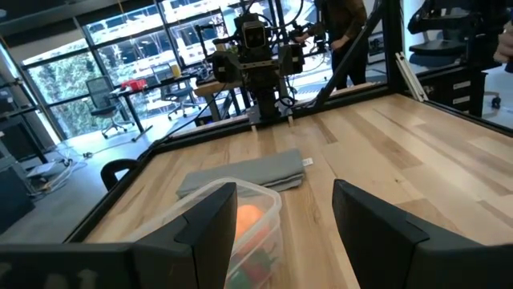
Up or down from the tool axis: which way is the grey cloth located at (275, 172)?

Down.

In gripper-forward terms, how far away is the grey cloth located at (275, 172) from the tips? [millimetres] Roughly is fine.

336 millimeters.

